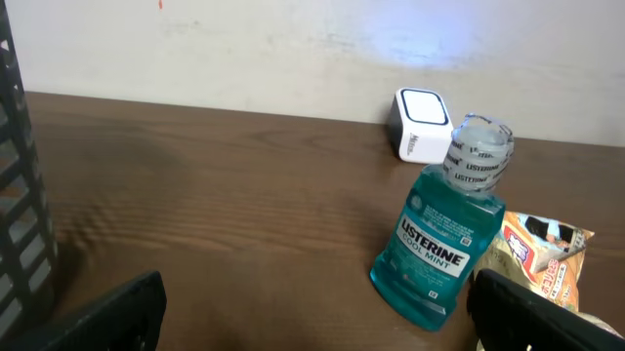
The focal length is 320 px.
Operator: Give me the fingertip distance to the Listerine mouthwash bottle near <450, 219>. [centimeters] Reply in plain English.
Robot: The Euclidean distance from the gripper fingertips to the Listerine mouthwash bottle near <450, 219> is 15.5 cm.
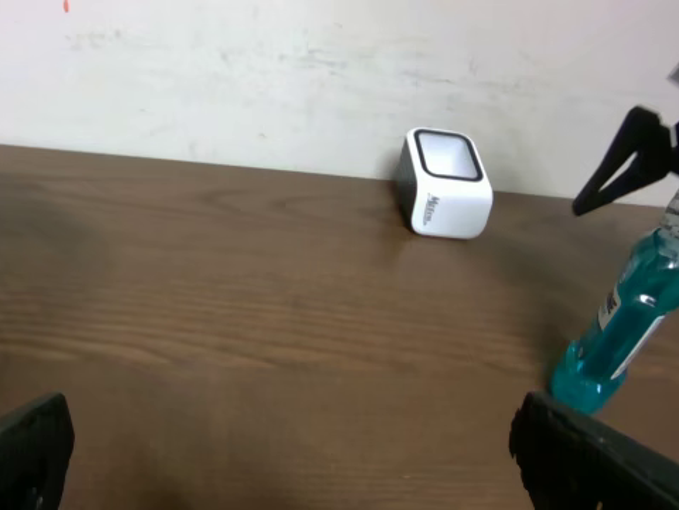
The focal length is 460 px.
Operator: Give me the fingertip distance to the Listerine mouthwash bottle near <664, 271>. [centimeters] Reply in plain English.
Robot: The Euclidean distance from the gripper fingertips to the Listerine mouthwash bottle near <664, 271> is 27.7 cm.
